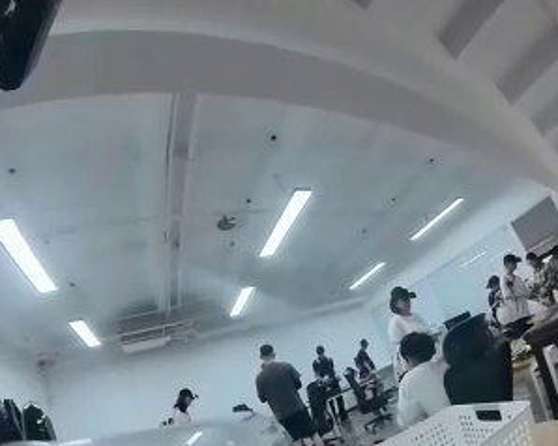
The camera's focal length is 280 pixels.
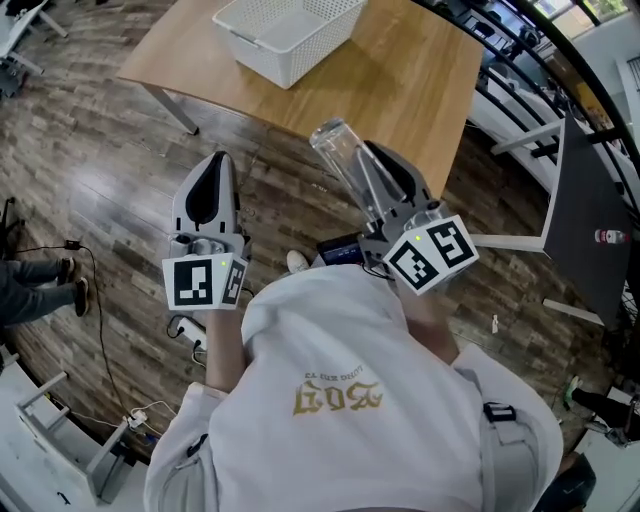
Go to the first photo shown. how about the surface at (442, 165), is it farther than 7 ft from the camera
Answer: yep
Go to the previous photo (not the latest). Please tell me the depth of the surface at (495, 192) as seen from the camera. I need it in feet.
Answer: 14.5
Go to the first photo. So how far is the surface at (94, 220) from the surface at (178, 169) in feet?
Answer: 3.6
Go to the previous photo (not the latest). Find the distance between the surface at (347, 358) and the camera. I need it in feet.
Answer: 15.9
